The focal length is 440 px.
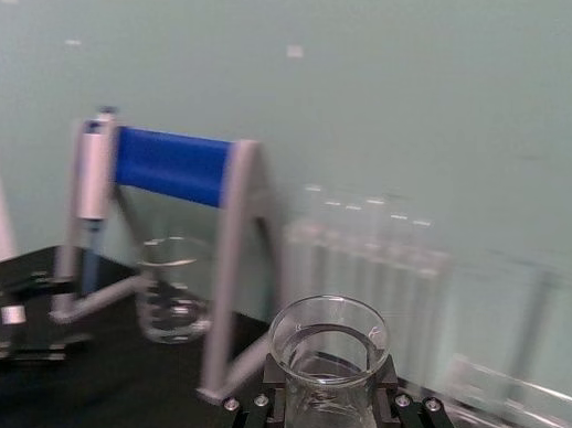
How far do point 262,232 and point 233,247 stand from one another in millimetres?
59

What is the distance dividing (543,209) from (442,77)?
0.146 metres

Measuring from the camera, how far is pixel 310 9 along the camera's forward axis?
44.6 centimetres

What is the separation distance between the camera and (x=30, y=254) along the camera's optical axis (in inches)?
32.25

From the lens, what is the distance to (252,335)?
578mm

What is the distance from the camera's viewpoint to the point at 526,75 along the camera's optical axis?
13.62 inches

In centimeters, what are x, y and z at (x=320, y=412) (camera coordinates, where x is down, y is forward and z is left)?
(6.6, 14.1, -1.2)

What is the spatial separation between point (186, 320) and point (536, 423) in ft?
1.342

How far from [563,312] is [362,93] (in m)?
0.279

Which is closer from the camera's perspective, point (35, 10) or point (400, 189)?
point (400, 189)

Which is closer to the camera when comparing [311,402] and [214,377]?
[311,402]

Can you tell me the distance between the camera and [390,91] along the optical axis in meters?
0.419

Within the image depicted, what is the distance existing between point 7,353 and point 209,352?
17.8 cm

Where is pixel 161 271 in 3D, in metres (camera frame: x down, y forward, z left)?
(0.069, 0.522, 0.147)

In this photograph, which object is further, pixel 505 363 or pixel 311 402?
pixel 505 363

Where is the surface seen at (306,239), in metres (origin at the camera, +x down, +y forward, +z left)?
(0.027, 0.445, -0.021)

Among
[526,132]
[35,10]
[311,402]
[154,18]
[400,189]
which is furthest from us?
[35,10]

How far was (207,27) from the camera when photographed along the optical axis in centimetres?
53.4

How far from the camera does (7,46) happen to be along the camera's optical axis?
0.819 metres

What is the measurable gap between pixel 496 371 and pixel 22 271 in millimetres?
732

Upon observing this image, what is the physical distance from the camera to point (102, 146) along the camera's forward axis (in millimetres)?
527

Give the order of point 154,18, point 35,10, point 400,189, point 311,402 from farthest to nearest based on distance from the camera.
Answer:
point 35,10, point 154,18, point 400,189, point 311,402

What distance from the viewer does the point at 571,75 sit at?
1.075 feet
